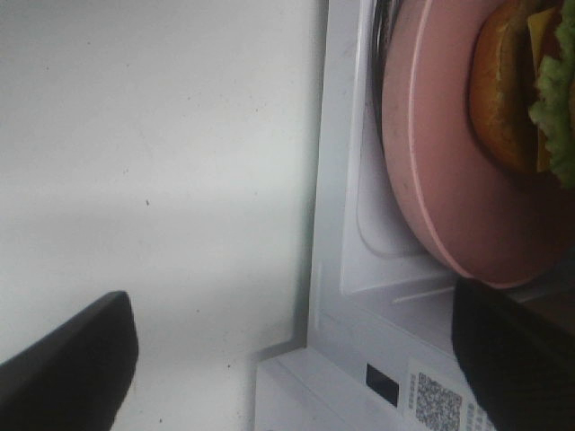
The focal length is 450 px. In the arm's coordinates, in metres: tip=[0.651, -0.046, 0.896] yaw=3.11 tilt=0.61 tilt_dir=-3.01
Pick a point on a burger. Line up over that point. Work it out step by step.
Burger: at (522, 87)
Where the gripper would land: (138, 208)
Error right in the image: about 0.182 m
Error up in the image: about 0.056 m
Image right, in the arm's axes = (cos(yaw), sin(yaw)) = (cos(3.11), sin(3.11)) = (-1.000, 0.032)
Image up, in the arm's axes = (-sin(yaw), cos(yaw)) = (-0.032, -1.000)
Move = error right * image right + error up * image up = 0.182 * (-1.000, 0.032) + 0.056 * (-0.032, -1.000) = (-0.184, -0.050) m
New position = tip + move = (0.651, -0.046) + (-0.184, -0.050) = (0.467, -0.096) m
Length of the move = sqrt((-0.184)^2 + (-0.050)^2) = 0.191 m
Lined up already (within 0.02 m)? 0.191 >= 0.02, so no
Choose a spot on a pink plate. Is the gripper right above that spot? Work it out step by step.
Pink plate: at (499, 226)
Where the gripper would land: (138, 208)
Error right in the image: about 0.202 m
Error up in the image: about -0.029 m
Image right, in the arm's axes = (cos(yaw), sin(yaw)) = (cos(3.11), sin(3.11)) = (-1.000, 0.032)
Image up, in the arm's axes = (-sin(yaw), cos(yaw)) = (-0.032, -1.000)
Move = error right * image right + error up * image up = 0.202 * (-1.000, 0.032) + (-0.029) * (-0.032, -1.000) = (-0.201, 0.035) m
New position = tip + move = (0.651, -0.046) + (-0.201, 0.035) = (0.450, -0.011) m
Length of the move = sqrt((-0.201)^2 + 0.035^2) = 0.204 m
Lined up (within 0.02 m)? 0.204 >= 0.02, so no
